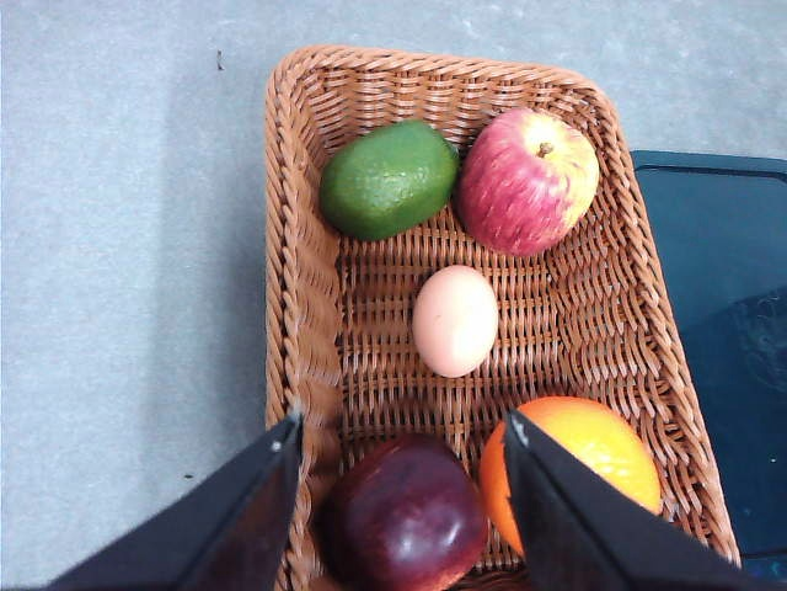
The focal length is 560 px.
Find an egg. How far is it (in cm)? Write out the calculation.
Pixel: (455, 320)
Edge pixels: (455, 265), (455, 377)
Span in the image = 377 − 265 = 112 px
Actual span ≈ 5.9 cm
Distance from the camera = focal length × actual span ÷ span in the image = 560 × 5.9 ÷ 112 = 29.5 cm
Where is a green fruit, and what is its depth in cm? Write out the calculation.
Pixel: (387, 179)
Edge pixels: (323, 214), (453, 148)
Span in the image = √((453 − 323)² + (214 − 148)²) = 146 px
Actual span ≈ 7.8 cm
Distance from the camera = focal length × actual span ÷ span in the image = 560 × 7.8 ÷ 146 = 29.9 cm
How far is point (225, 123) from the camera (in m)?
0.34
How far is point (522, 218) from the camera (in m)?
0.28
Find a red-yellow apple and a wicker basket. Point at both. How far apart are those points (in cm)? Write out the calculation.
Red-yellow apple: pixel (526, 181), depth ≈ 27.5 cm
Wicker basket: pixel (289, 245), depth ≈ 25.2 cm
Gap in the image plane ≈ 11.7 cm
Depth gap = 27.5 − 25.2 = 2.3 cm
Straight-line distance = √(gap in the image plane² + depth gap²) = √(11.7² + 2.3²) = 11.9 cm
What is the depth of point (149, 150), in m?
0.33
